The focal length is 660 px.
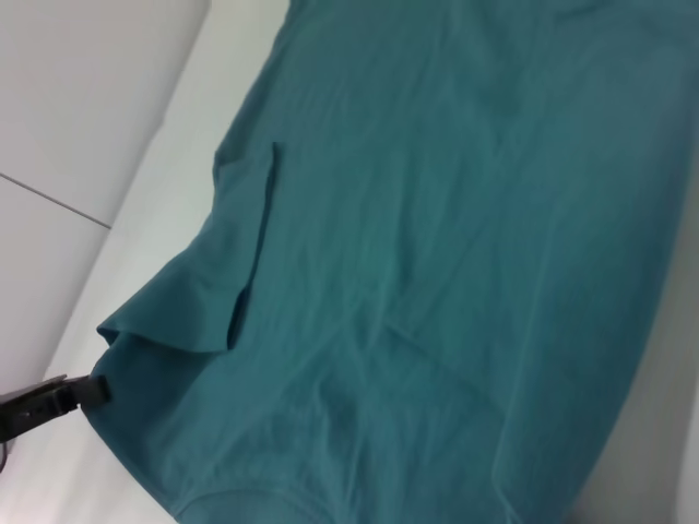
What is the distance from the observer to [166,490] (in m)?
0.47

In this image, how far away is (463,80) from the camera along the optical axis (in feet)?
1.28

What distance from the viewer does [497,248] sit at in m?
0.33

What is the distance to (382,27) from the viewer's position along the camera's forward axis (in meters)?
0.51

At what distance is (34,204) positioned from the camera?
0.86m

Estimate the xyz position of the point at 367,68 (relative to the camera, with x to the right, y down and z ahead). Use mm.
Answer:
(9, -147, 497)

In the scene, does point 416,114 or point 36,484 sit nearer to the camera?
point 416,114

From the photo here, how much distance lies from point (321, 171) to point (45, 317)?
1.813 feet

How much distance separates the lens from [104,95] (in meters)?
0.92

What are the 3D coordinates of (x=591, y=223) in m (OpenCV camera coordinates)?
(0.102, -0.018, 0.287)

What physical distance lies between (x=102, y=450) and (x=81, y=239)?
0.39 metres

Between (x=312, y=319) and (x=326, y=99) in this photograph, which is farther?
(x=326, y=99)

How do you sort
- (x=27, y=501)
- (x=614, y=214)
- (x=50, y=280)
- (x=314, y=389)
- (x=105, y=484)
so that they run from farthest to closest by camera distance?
(x=50, y=280), (x=27, y=501), (x=105, y=484), (x=314, y=389), (x=614, y=214)

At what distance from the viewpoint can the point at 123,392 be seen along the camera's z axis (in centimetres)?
52.7

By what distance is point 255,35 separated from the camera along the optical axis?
76.7 cm

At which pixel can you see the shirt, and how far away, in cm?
(437,218), 36.1 cm

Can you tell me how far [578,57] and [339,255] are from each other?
18.0 cm

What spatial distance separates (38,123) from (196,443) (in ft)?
1.93
